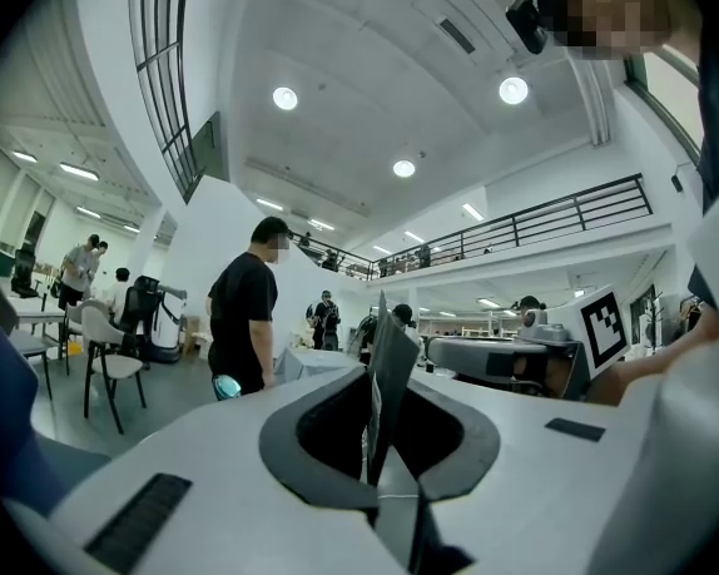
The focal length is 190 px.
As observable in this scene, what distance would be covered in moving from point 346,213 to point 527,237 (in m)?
7.88

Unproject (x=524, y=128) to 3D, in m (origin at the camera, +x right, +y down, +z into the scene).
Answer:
(4.321, -4.218, 3.005)

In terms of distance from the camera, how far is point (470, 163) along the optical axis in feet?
15.32

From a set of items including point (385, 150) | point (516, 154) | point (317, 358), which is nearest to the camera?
point (317, 358)

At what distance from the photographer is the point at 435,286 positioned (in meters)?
5.15

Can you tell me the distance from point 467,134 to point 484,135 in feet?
1.57

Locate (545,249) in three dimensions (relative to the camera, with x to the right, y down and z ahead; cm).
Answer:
(344.4, -66.2, 257.9)

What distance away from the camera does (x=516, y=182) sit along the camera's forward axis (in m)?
3.71

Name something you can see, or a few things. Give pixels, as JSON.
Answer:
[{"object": "packet", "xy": [395, 356]}]

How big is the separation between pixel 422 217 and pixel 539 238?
552.9 centimetres

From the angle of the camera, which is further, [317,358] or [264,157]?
[264,157]

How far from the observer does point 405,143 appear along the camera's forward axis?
484.5 cm

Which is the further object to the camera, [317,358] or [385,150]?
[385,150]

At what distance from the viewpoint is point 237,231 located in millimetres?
4056

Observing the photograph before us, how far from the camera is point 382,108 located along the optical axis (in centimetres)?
389.3

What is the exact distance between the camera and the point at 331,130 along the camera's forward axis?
4833 mm

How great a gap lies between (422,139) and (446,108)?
1192 mm

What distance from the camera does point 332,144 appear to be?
17.583ft
